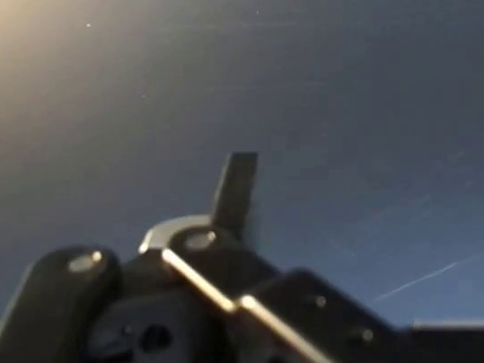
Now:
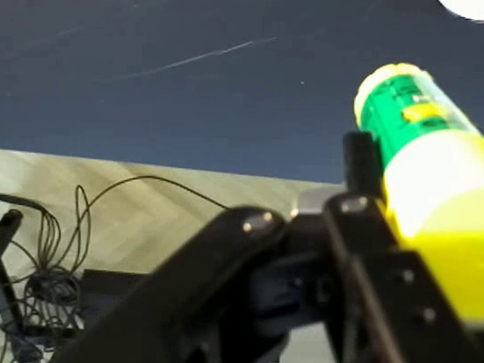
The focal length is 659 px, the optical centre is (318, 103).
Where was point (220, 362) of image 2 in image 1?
on the gripper
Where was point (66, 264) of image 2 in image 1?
out of view
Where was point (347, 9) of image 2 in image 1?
out of view
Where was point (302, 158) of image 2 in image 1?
out of view
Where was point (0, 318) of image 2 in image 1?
out of view
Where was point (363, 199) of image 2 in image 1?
on the gripper
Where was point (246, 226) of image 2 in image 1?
on the gripper
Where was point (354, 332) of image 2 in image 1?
on the gripper
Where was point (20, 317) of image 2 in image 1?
out of view
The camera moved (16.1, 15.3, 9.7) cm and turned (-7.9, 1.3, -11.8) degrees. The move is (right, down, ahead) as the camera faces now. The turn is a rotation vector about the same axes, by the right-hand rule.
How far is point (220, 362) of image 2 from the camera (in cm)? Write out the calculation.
In image 1: it moves with the camera, so can't triangulate
Estimated depth: about 10.7 cm
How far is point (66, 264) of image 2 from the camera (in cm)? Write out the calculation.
In image 1: out of view, so can't triangulate
Estimated depth: about 205.5 cm
